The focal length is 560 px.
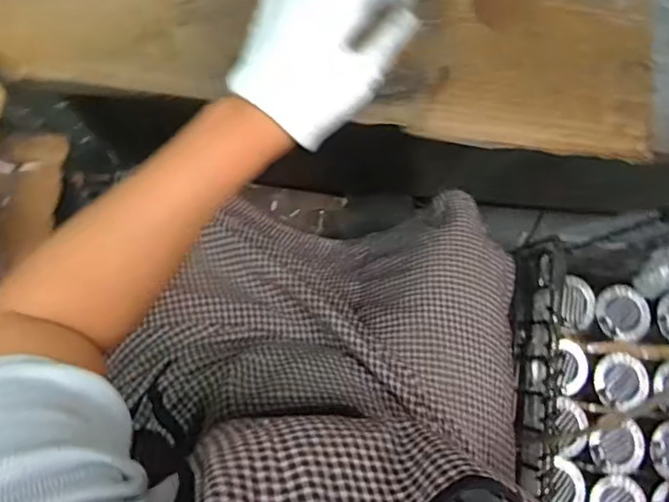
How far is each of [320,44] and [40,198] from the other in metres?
0.384

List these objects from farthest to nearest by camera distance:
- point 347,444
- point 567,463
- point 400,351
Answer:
point 567,463 → point 400,351 → point 347,444

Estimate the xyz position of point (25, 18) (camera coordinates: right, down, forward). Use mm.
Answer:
(-272, -205, 499)

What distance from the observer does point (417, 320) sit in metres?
0.601

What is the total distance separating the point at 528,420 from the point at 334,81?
0.663 meters

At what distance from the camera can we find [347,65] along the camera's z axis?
371 mm

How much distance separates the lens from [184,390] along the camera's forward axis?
0.470 metres

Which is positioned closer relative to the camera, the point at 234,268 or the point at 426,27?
the point at 426,27

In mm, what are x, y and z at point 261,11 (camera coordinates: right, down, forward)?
(-50, -163, 387)

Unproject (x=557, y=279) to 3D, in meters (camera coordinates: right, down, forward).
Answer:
(0.320, 0.041, 0.809)

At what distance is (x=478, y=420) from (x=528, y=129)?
0.903ft

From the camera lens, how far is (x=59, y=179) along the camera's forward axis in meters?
0.600

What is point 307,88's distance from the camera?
37.3 cm

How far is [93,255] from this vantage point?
0.342m

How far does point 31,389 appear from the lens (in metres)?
0.248

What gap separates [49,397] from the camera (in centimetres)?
24.7

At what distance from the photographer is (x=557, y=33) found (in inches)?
20.13

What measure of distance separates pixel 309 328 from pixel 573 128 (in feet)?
1.017

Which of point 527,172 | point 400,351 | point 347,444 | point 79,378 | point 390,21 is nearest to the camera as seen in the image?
point 79,378

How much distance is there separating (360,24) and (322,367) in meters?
0.300

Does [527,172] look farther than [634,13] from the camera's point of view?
Yes

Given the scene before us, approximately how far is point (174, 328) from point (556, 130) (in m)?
0.397

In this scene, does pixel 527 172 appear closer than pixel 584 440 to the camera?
No
